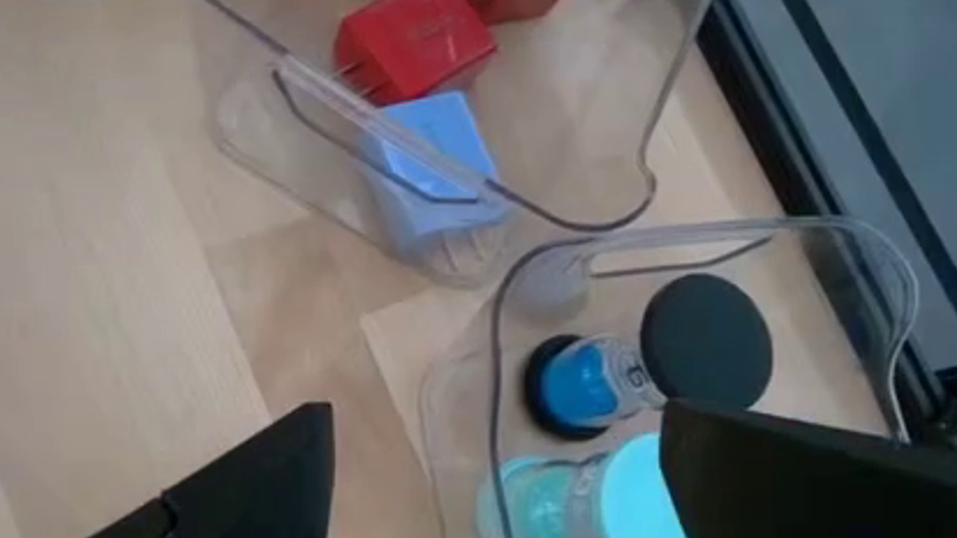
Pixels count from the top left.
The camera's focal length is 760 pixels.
[request] What's the left-right separation from the fingertips to the red block at (417, 45)?
[reply] Left: 1.9 centimeters.
[request] Please report the distance between the lens and the red block at (417, 45).
[reply] 31.8 centimeters.
[request] Before grasping, in my camera's picture, do I need to go up or down to point straight at the red block at (417, 45)?
[reply] Up.
